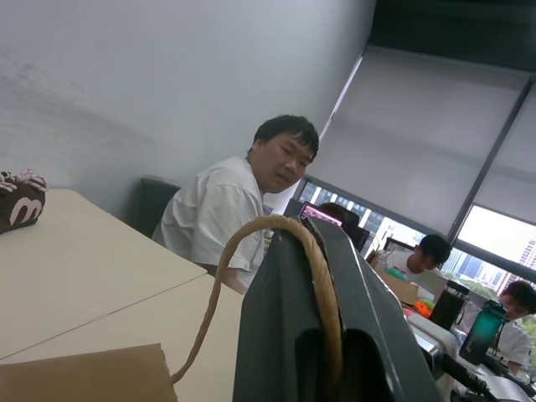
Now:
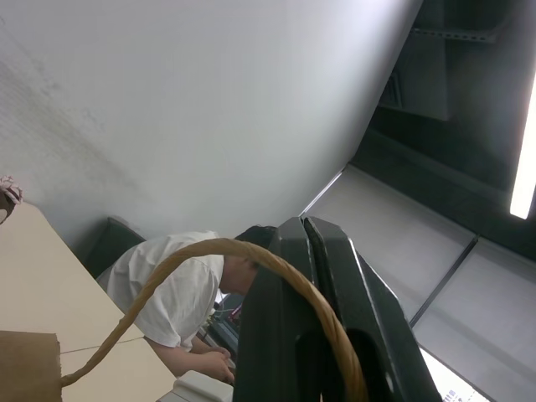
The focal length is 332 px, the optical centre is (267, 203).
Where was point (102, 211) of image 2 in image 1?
[132, 174]
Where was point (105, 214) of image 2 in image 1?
[137, 177]
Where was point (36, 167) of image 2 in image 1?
[52, 153]
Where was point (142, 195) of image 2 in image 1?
[163, 147]
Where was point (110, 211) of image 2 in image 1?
[140, 172]
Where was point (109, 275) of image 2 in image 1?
[161, 230]
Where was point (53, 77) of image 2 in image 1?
[19, 55]
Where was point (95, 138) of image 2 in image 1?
[92, 106]
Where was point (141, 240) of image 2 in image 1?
[176, 190]
